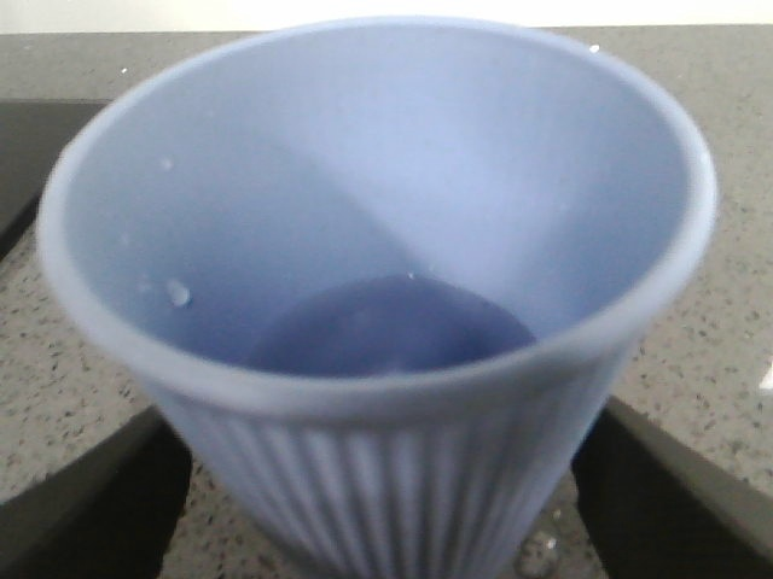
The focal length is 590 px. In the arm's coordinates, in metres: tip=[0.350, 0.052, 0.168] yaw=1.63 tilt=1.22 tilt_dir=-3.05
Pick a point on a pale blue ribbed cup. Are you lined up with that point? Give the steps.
Pale blue ribbed cup: pixel (500, 162)
Where the gripper would land if it went straight down: (413, 542)
Gap right in the picture: about 0.025 m
Gap up in the picture: about 0.032 m
Picture right, in the arm's axes = (cos(yaw), sin(yaw)) = (cos(1.63), sin(1.63)) = (-0.059, 0.998)
Picture up, in the arm's axes = (-sin(yaw), cos(yaw)) = (-0.998, -0.059)
Move = gap right * picture right + gap up * picture up = 0.025 * (-0.059, 0.998) + 0.032 * (-0.998, -0.059) = (-0.033, 0.023) m
Target = tip + move = (0.350, 0.052) + (-0.033, 0.023) = (0.317, 0.075) m
Length of the move = sqrt((-0.033)^2 + 0.023^2) = 0.040 m
Lined up (within 0.02 m)? 0.040 >= 0.02, so no
